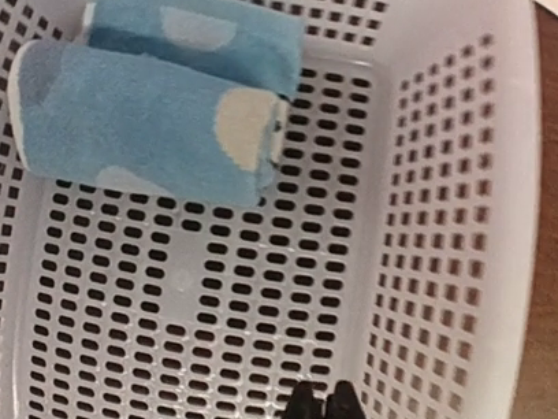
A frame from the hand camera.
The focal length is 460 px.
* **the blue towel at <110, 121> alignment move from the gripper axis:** Left: 9.3 cm / up: 2.6 cm.
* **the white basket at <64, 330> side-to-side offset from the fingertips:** Left: 14.3 cm.
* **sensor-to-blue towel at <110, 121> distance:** 18.6 cm.
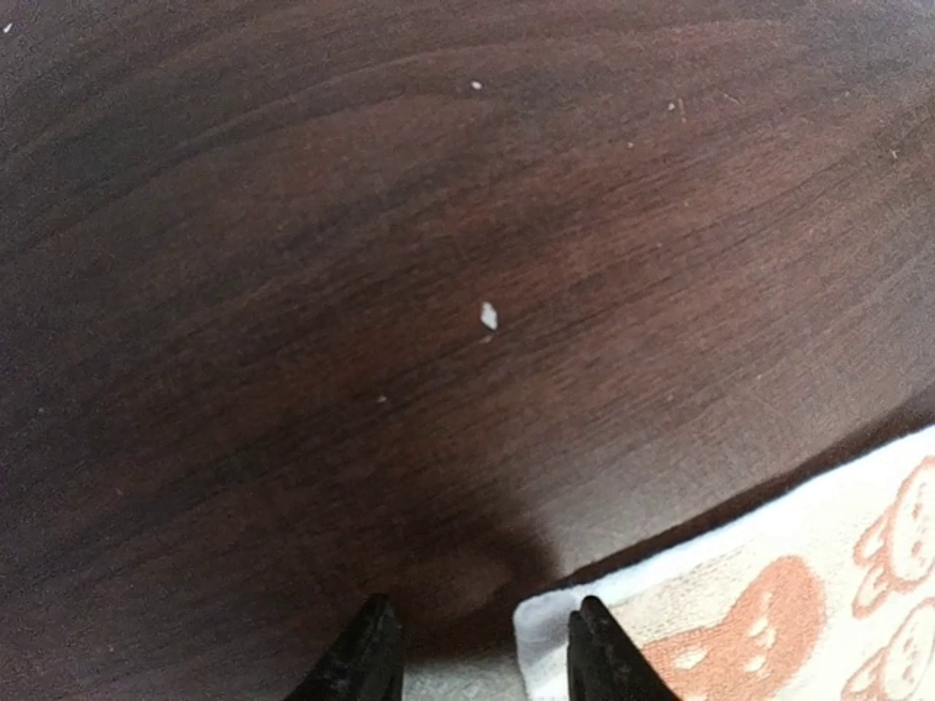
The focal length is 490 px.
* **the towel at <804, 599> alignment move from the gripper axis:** Right: 9.2 cm / down: 2.0 cm.
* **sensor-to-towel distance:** 10.9 cm.
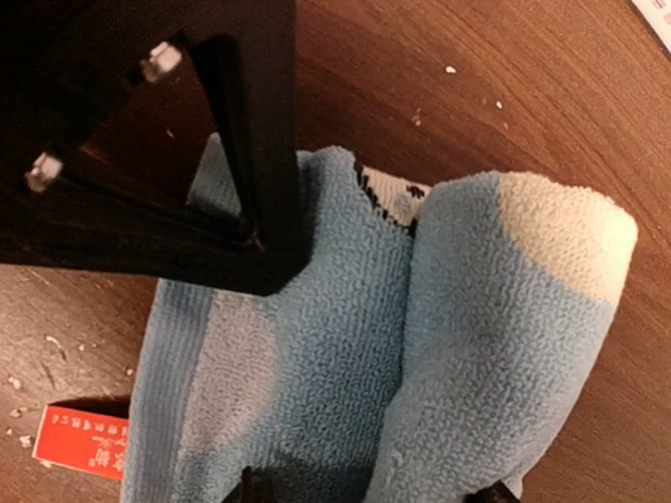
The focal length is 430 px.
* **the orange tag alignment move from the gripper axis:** Left: 7.6 cm / up: 0.9 cm.
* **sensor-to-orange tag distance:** 8.9 cm.
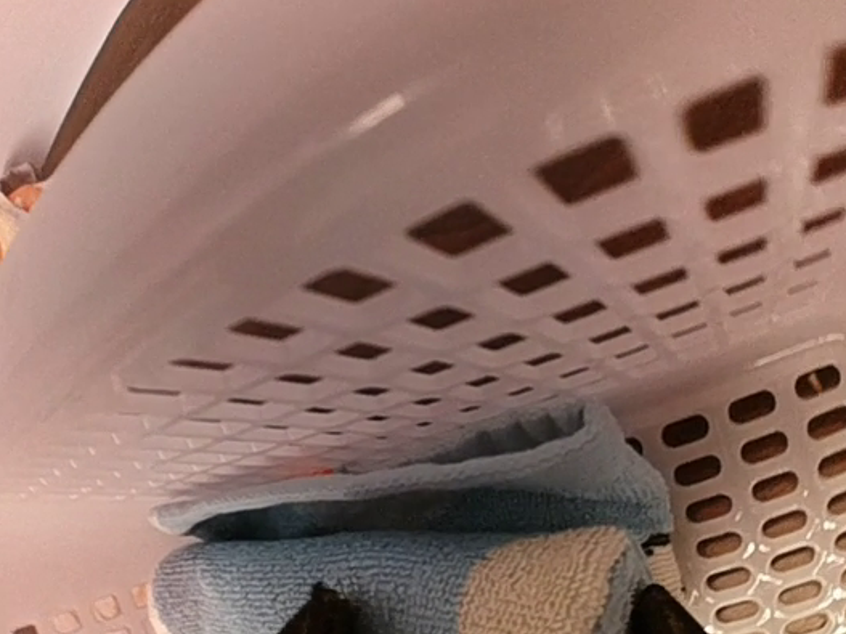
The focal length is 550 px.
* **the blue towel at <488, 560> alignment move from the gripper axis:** Left: 0.0 cm / up: 2.3 cm.
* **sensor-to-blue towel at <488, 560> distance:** 7.8 cm.
